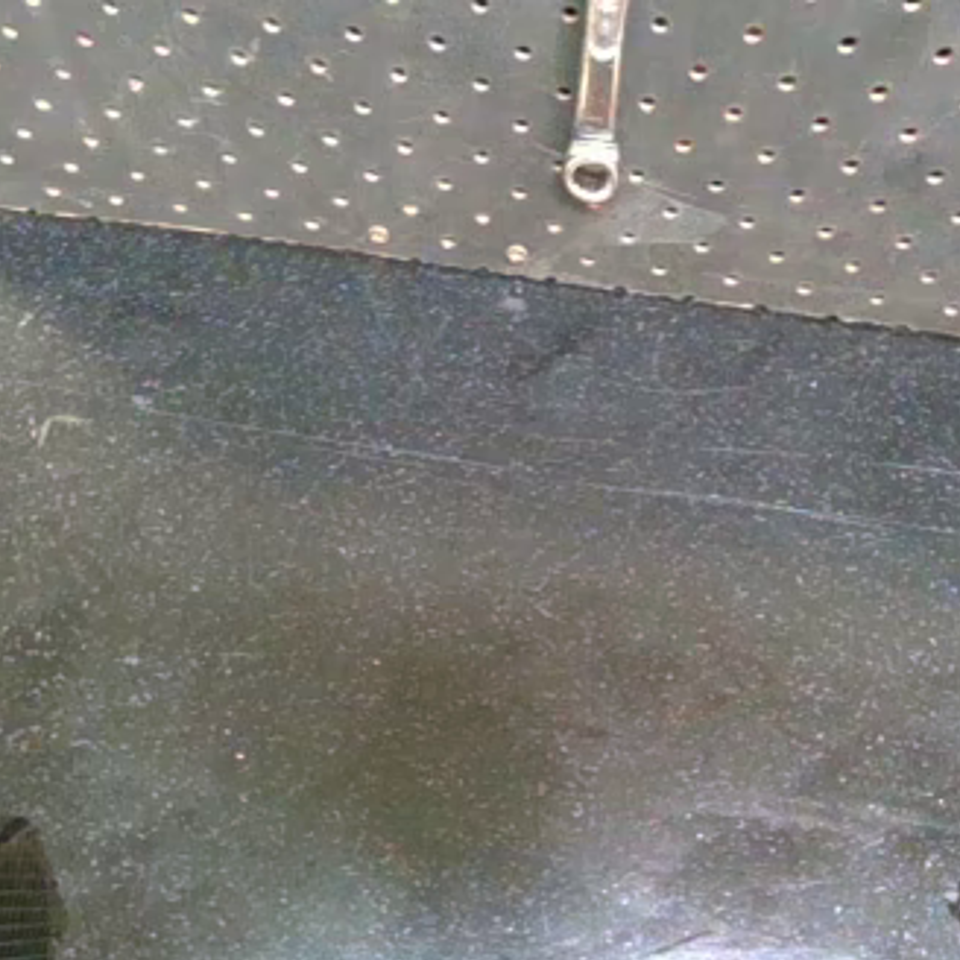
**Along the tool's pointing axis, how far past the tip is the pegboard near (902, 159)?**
9.7 inches.

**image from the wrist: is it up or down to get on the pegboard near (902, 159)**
It's up.

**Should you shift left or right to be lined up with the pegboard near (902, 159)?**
Right for the pegboard near (902, 159).

